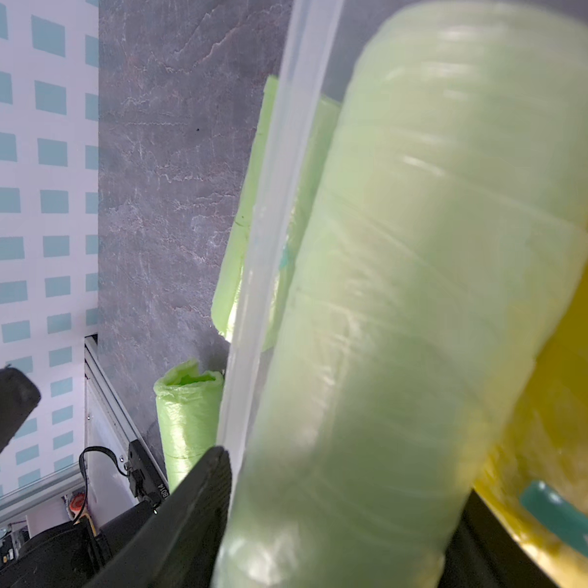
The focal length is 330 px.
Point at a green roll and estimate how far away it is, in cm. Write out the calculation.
Pixel: (187, 390)
Endpoints: (159, 428), (218, 420)
Span in the image = sqrt((218 - 159)**2 + (428 - 420)**2) = 60 px
Actual span ~ 4.3 cm
Depth = focal length * actual span / span in the image = 330 * 4.3 / 60 = 23.6 cm
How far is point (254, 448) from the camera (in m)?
0.078
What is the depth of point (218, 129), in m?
0.241
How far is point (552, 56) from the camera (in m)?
0.049
